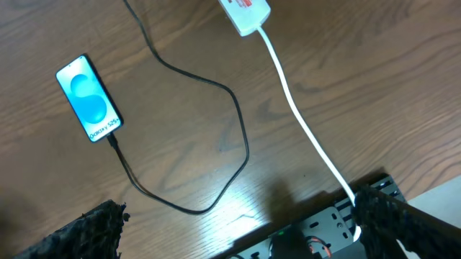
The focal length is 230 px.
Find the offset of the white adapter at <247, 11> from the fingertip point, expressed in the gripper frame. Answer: 29 millimeters right, 88 millimeters up and 365 millimeters forward, relative to the hand.
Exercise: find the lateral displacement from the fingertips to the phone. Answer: Estimate: 261 millimeters left.
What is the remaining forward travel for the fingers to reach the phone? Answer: The phone: 346 millimeters.
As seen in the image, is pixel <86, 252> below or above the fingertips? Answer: Pixel <86, 252> appears below the fingertips in the image.
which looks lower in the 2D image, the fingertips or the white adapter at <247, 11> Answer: The fingertips are lower in the 2D image.
